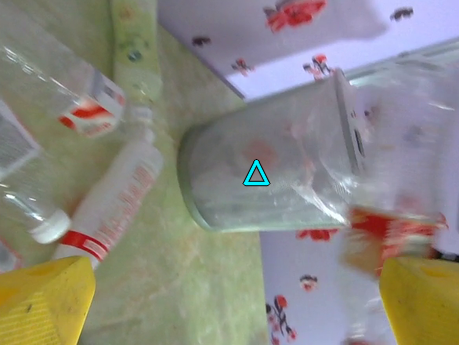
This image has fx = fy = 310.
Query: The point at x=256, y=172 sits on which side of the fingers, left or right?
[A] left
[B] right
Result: B
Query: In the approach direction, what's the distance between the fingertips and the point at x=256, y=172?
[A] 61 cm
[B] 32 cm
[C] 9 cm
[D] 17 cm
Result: B
